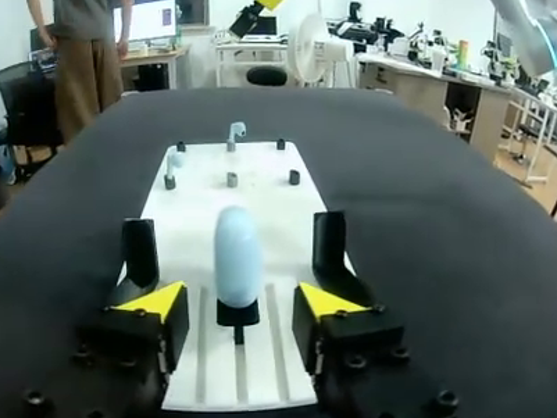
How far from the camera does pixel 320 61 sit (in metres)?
1.098

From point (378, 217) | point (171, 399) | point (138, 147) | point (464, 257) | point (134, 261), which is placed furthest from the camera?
point (138, 147)

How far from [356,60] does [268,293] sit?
1743mm

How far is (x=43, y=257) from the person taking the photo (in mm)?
178

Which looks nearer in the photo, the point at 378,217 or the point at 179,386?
the point at 179,386

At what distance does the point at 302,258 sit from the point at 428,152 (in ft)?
0.982

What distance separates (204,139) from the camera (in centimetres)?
37.7

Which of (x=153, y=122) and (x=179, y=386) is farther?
(x=153, y=122)

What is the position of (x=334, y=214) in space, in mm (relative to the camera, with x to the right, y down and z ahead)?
(35, 4, 181)

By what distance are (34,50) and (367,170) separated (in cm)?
285.1

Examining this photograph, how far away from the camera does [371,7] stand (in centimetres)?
218.8

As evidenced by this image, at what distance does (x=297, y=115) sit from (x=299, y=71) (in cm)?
75.7

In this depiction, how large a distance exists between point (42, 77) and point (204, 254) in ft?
6.548

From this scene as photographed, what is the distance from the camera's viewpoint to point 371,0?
84.58 inches

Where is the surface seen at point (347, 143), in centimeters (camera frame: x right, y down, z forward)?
(9.7, -8.8, 38.9)

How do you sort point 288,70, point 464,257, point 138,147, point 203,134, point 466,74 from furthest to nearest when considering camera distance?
point 288,70, point 466,74, point 203,134, point 138,147, point 464,257

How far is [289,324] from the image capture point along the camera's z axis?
158mm

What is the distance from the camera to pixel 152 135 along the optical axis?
0.387 meters

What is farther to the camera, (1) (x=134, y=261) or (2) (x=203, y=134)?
(2) (x=203, y=134)

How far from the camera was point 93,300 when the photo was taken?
0.521 ft

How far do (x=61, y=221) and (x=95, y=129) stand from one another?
10.28 inches

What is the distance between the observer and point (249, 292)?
0.452 ft

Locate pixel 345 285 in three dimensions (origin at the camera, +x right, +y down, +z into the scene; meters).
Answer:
(0.039, 0.044, 0.162)
